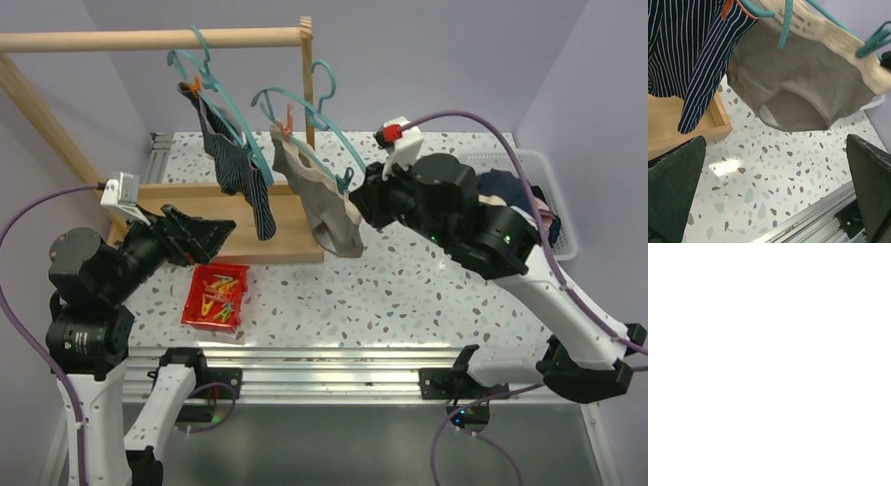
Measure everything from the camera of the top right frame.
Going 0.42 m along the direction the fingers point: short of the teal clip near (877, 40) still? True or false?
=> False
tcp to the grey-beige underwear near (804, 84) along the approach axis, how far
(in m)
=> 0.174
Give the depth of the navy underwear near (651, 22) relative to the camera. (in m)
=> 0.273
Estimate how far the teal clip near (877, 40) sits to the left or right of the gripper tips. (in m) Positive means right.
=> +0.118
